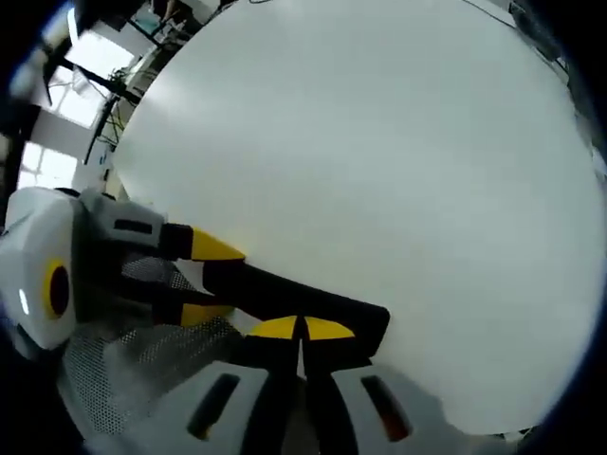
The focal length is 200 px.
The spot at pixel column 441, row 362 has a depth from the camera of 97mm.
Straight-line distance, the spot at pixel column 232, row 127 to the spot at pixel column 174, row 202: 113mm.
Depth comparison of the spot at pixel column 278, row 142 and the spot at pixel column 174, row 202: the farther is the spot at pixel column 174, row 202.
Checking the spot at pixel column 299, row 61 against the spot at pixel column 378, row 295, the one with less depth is the spot at pixel column 378, row 295.
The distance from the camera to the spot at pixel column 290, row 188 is 156mm.
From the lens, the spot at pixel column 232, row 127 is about 191mm away.
